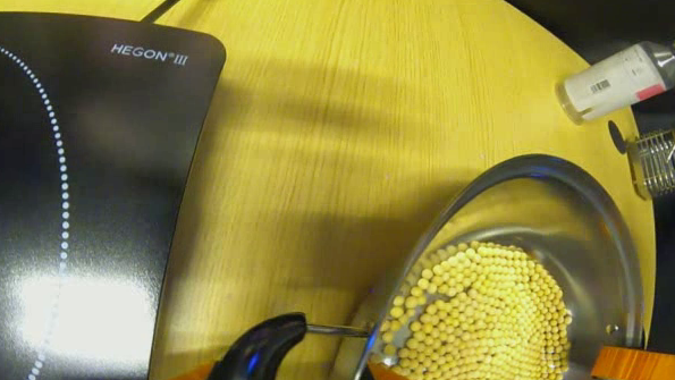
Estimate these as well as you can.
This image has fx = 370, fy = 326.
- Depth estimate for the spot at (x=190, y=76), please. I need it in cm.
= 13
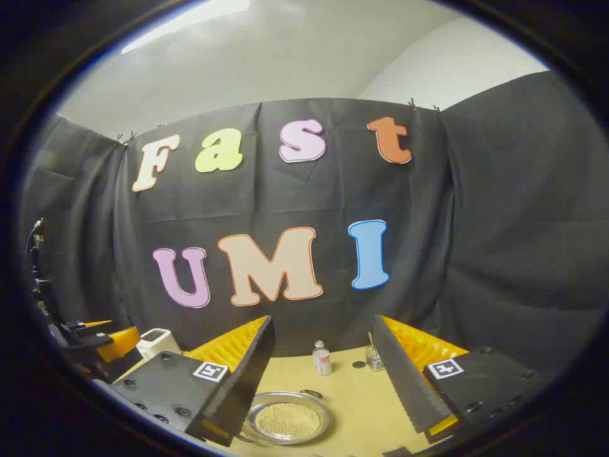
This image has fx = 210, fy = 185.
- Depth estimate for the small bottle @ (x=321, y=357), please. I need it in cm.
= 58
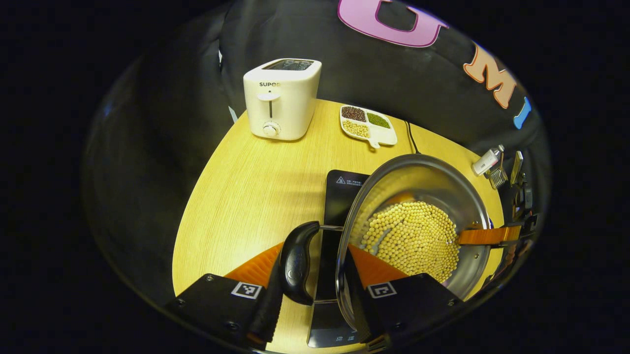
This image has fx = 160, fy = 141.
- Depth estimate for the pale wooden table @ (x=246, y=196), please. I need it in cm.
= 23
